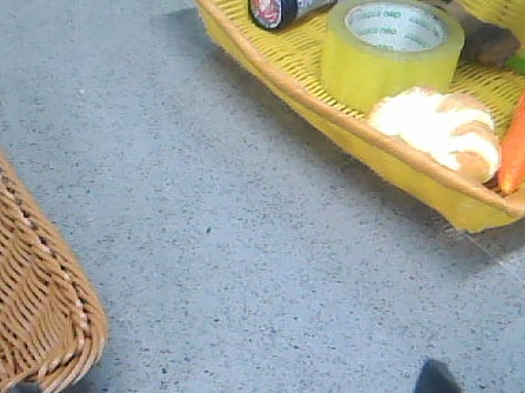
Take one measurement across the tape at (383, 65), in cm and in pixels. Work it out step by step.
Physical size ≈ 10.4 cm
Opposite edges: (323, 54), (458, 54)
Apparent size = 458 - 323 = 135 px
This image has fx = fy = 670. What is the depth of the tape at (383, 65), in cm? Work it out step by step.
Distance = focal length × physical size / apparent size = 670 × 10.4 / 135 = 51.6 cm
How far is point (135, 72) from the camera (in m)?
0.576
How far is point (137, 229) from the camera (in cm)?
44.5
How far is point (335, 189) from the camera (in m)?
0.488
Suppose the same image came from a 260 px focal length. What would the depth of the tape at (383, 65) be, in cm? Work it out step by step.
Distance = focal length × physical size / apparent size = 260 × 10.4 / 135 = 20.0 cm
